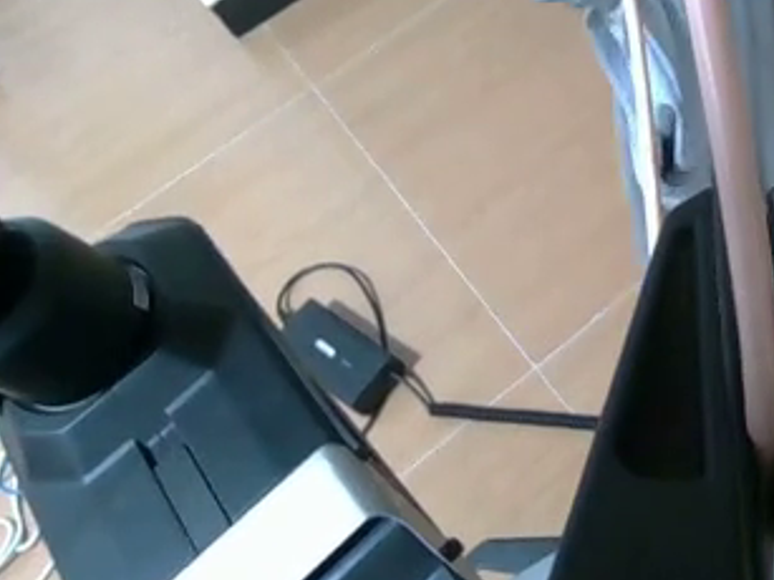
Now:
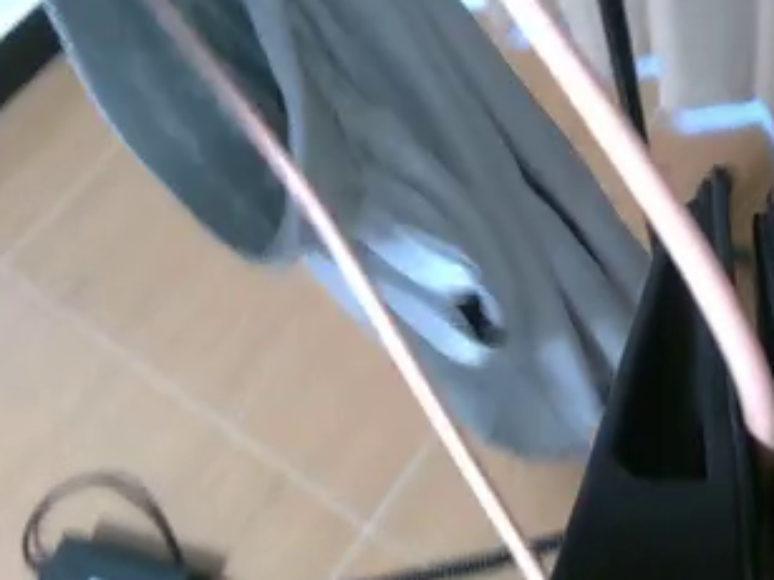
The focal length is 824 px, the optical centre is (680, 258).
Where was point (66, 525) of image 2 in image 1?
[311, 294]
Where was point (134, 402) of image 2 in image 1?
[384, 216]
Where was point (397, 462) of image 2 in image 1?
[572, 323]
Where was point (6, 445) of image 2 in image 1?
[284, 222]
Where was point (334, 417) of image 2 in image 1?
[533, 271]
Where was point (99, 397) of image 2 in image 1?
[359, 204]
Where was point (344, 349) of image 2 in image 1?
[557, 218]
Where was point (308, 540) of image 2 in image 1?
[486, 363]
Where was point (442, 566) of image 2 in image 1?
[587, 417]
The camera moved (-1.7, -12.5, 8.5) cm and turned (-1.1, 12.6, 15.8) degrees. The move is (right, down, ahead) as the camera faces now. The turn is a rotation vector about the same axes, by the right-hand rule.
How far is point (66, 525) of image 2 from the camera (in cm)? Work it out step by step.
Match in image 1: (311, 294)
Lens distortion: small
Without the rotation = (311, 294) rotated by (1.1, -12.6, -15.8) degrees = (95, 421)
Disparity in y = 421 - 525 = -104 px
Pixels from centre = 421 - 258 = 163 px
Depth = (focal length * move down - pixels from centre * move ahead) / disparity = (824 * (-12.5) - 163 * 8.5) / (-104) = (-10300 - 1385.5) / (-104) = -11685.5 / (-104) = 112.4 cm
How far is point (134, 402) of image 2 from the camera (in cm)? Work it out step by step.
Match in image 1: (384, 216)
Lens distortion: small
Without the rotation = (384, 216) rotated by (1.1, -12.6, -15.8) degrees = (158, 313)
Disparity in y = 313 - 402 = -89 px
Pixels from centre = 313 - 258 = 55 px
Depth = (focal length * move down - pixels from centre * move ahead) / disparity = (824 * (-12.5) - 55 * 8.5) / (-89) = (-10300 - 467.5) / (-89) = -10767.5 / (-89) = 121.0 cm
